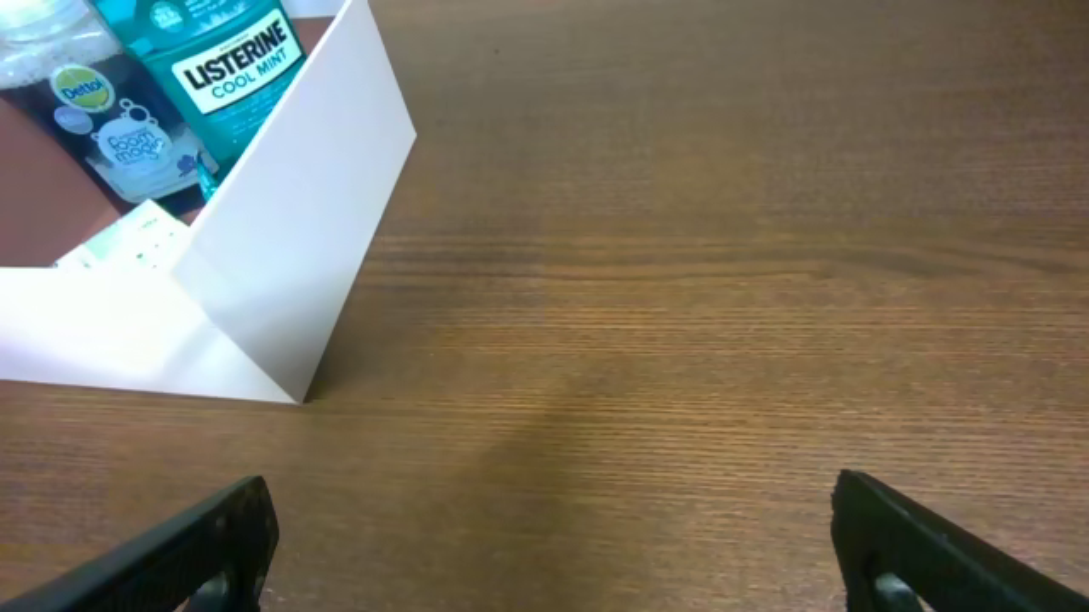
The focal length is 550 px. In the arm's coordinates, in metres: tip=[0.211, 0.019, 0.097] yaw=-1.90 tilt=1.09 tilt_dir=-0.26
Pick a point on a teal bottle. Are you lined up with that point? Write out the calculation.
Teal bottle: pixel (216, 48)
Where the gripper would land if lowered vertically: (581, 610)
Gap right in the image ≈ -0.149 m
Gap up in the image ≈ 0.208 m
Image right, in the arm's axes = (cos(yaw), sin(yaw)) = (cos(-1.90), sin(-1.90)) = (-0.323, -0.946)
Image up, in the arm's axes = (-sin(yaw), cos(yaw)) = (0.946, -0.323)
Move = gap right · image right + gap up · image up = -0.149 · (-0.323, -0.946) + 0.208 · (0.946, -0.323) = (0.245, 0.074) m
Goal = tip + move = (0.211, 0.019) + (0.245, 0.074) = (0.456, 0.093) m
Distance to move = √(0.245² + 0.074²) = 0.256 m
Lined up (within 0.02 m)? 0.256 ≥ 0.02, so no
